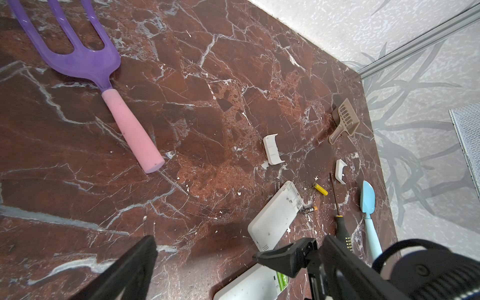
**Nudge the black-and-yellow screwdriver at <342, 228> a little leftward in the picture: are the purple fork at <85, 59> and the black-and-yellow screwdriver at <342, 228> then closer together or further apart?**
Closer together

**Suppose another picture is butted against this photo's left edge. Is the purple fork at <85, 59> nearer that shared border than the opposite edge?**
Yes

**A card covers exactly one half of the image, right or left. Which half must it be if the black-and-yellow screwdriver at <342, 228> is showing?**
Left

